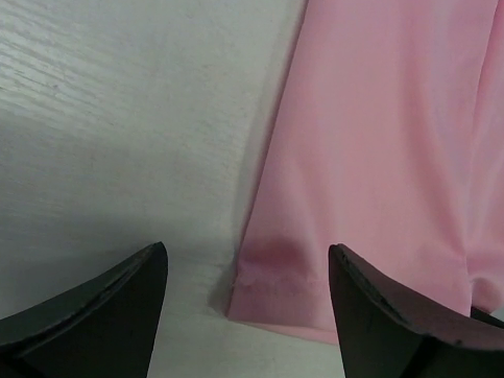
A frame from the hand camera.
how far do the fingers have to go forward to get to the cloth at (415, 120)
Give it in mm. 88 mm from the fingertips.
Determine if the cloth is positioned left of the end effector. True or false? False.
